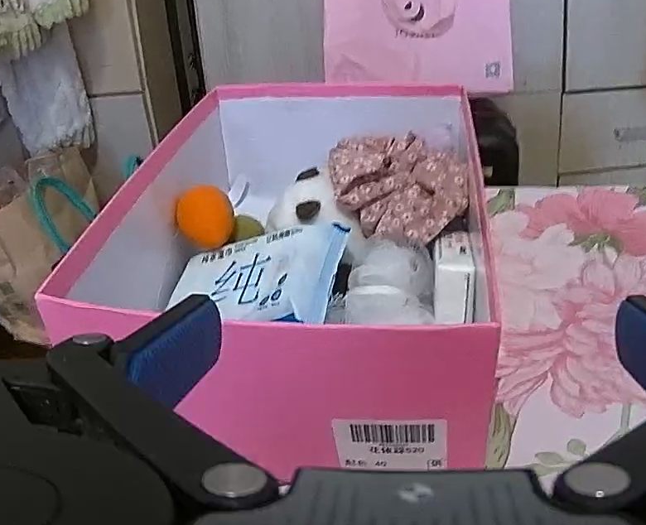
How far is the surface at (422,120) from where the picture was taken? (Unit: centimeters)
About 46.8 cm.

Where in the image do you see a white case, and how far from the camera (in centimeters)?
(455,280), 33.8 cm

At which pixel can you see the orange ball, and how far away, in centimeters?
(204,214), 40.7 cm

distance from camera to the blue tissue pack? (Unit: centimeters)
36.5 cm.

